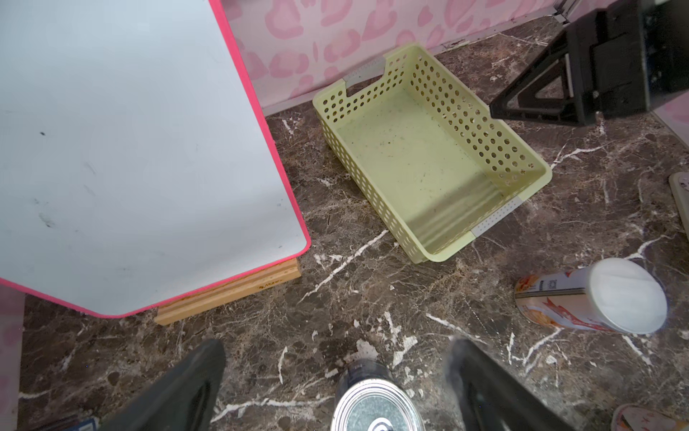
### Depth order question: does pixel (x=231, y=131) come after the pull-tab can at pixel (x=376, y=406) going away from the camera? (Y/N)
N

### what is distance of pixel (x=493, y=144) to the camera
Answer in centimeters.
36.8 centimeters

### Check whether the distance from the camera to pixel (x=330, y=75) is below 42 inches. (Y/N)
Y

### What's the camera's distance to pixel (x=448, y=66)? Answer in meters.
0.494 meters

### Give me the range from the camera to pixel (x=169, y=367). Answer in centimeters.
33.8 centimeters

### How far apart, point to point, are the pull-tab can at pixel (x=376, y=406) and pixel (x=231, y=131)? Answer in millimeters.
257 millimeters

